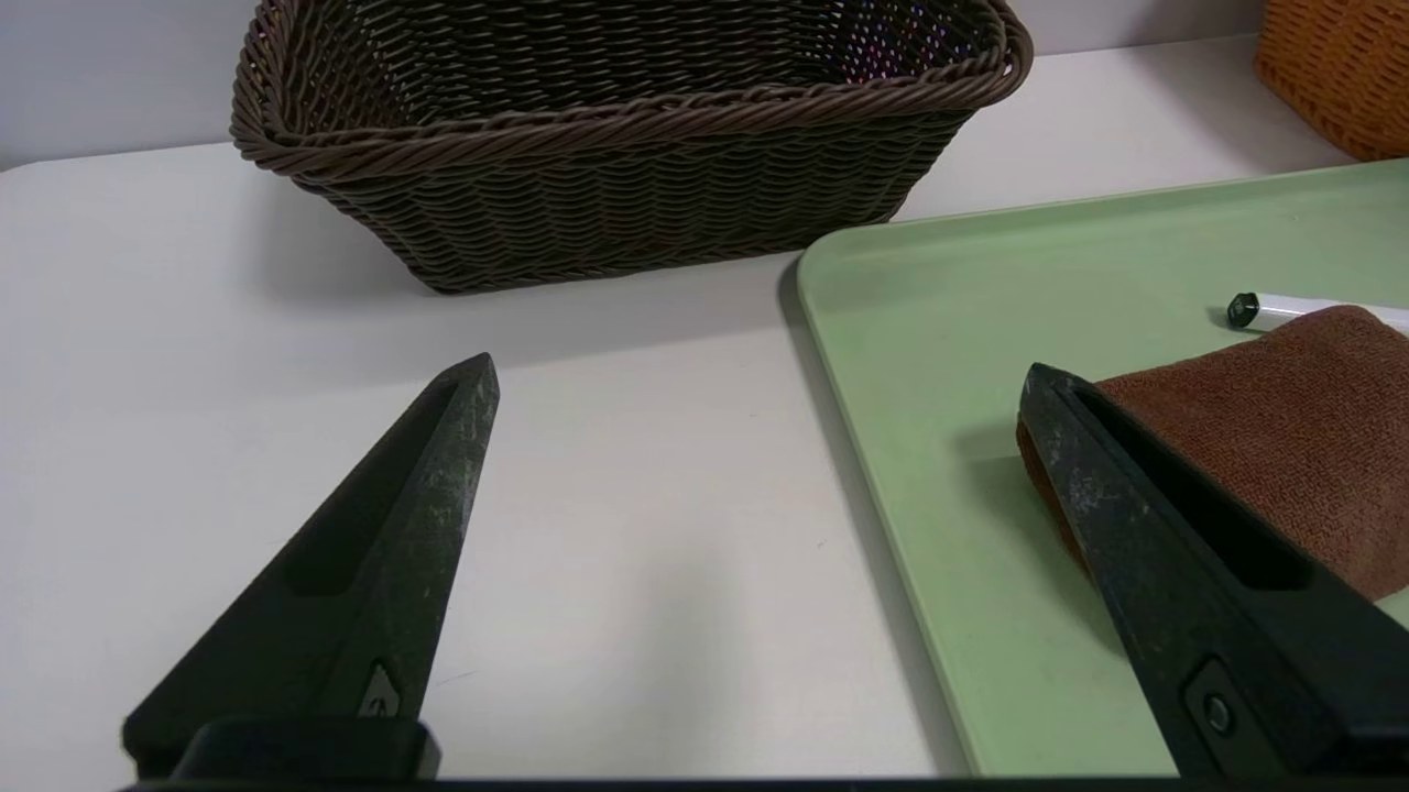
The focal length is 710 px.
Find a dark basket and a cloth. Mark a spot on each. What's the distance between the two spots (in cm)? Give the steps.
Dark basket: at (616, 121), depth: about 24.0 cm
Cloth: at (1276, 441), depth: about 20.2 cm
Difference in the image plane: about 22.1 cm
Depth difference = 24.0 - 20.2 = 3.8 cm
Distance = sqrt(difference in the image plane^2 + depth difference^2) = sqrt(22.1^2 + 3.8^2) = 22.4 cm
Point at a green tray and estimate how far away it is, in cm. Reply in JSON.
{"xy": [969, 254], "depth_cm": 33.9}
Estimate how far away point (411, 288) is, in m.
0.339
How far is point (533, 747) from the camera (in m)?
0.212
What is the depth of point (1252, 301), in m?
0.297
